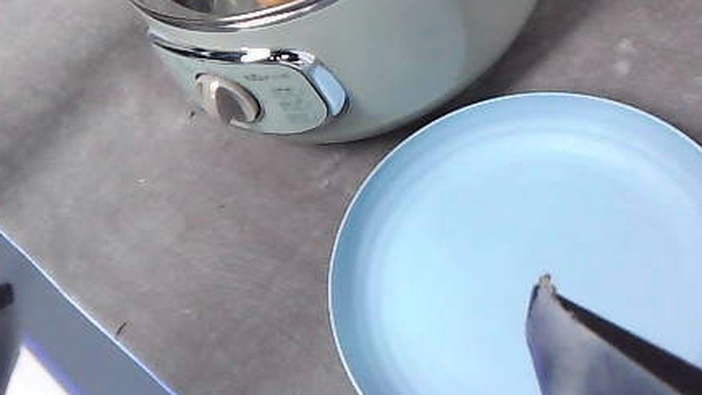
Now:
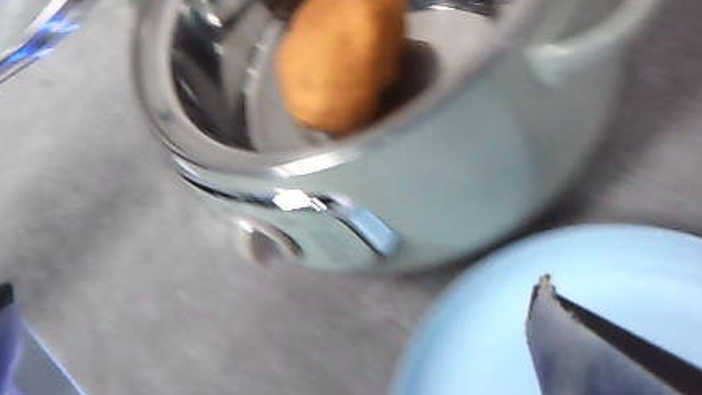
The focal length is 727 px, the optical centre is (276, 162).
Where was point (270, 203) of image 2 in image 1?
[236, 58]
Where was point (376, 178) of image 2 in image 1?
[332, 31]
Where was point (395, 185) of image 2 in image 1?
[348, 39]
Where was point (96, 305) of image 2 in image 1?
[56, 193]
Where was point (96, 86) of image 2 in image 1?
out of view
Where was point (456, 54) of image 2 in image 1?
out of view
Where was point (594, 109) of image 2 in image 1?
out of view
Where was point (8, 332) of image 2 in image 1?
on the gripper
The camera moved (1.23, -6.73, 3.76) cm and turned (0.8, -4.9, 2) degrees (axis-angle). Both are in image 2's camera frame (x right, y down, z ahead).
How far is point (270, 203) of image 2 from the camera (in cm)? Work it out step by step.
In image 1: (236, 58)
Lens distortion: small
Without the rotation = (236, 58) rotated by (-0.8, 4.9, -2) degrees = (295, 69)
Disparity in y = 69 - 203 = -134 px
Pixels from centre = 69 - 162 = -93 px
Depth = (focal length * move down - pixels from centre * move ahead) / disparity = (727 * (-6.73) - (-93) * 3.76) / (-134) = (-4892.71 - (-349.68)) / (-134) = -4543.03 / (-134) = 33.9 cm
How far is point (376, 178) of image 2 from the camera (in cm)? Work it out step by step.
In image 1: (332, 31)
Lens distortion: small
Without the rotation = (332, 31) rotated by (-0.8, 4.9, -2) degrees = (390, 37)
Disparity in y = 37 - 178 = -141 px
Pixels from centre = 37 - 162 = -125 px
Depth = (focal length * move down - pixels from centre * move ahead) / disparity = (727 * (-6.73) - (-125) * 3.76) / (-141) = (-4892.71 - (-470)) / (-141) = -4422.71 / (-141) = 31.4 cm
